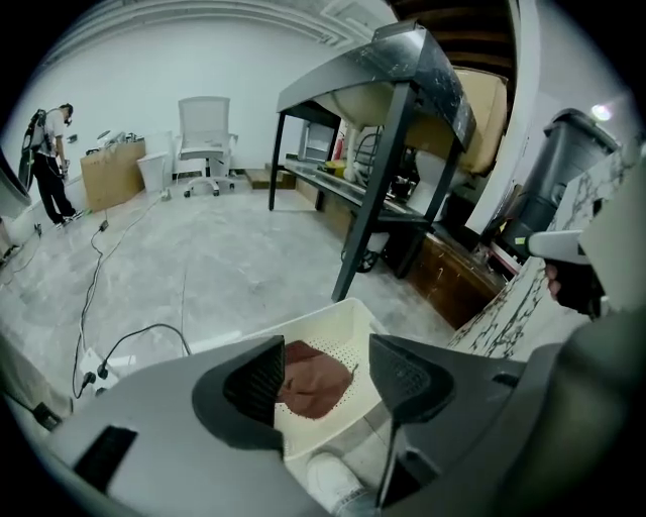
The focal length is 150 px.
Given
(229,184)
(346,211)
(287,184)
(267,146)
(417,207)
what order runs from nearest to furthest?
(417,207) < (346,211) < (229,184) < (287,184) < (267,146)

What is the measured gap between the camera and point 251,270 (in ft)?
2.09

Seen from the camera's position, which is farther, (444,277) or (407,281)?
(407,281)

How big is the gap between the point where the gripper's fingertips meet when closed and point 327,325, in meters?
0.33

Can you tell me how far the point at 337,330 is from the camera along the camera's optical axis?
43.6cm

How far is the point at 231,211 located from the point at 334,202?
0.83m

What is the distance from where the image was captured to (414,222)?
0.54 metres

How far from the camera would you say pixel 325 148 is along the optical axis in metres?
2.32

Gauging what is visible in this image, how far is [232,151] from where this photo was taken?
1283 mm

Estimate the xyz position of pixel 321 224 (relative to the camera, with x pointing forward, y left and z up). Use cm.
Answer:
(116.2, 2.3, 26.9)

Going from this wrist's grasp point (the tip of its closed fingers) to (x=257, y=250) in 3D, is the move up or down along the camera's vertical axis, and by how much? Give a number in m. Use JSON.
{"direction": "up", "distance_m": 0.096}

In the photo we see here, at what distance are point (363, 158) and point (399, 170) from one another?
337mm

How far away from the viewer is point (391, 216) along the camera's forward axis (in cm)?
46.4

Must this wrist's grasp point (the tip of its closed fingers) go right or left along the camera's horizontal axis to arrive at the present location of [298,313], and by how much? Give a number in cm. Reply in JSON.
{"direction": "left", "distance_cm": 10.2}

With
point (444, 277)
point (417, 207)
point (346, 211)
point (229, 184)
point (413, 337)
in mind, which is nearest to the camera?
point (413, 337)

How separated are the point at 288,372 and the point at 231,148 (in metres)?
1.95

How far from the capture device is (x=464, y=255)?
1.847ft

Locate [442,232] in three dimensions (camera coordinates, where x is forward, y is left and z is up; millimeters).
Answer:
(749, -688, 154)

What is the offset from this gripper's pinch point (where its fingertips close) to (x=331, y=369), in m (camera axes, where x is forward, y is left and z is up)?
(0.262, -0.012, -0.255)

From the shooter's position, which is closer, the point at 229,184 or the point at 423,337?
the point at 423,337

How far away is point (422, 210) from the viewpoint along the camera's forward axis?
870 millimetres

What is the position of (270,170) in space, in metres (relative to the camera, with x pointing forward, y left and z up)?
(2.058, 0.832, 1.364)

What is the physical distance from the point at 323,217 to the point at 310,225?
23.6 centimetres

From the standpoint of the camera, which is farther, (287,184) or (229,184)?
(287,184)

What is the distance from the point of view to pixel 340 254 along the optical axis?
2.904 ft

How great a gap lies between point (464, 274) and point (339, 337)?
0.62m

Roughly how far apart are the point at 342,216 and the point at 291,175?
1.02 meters
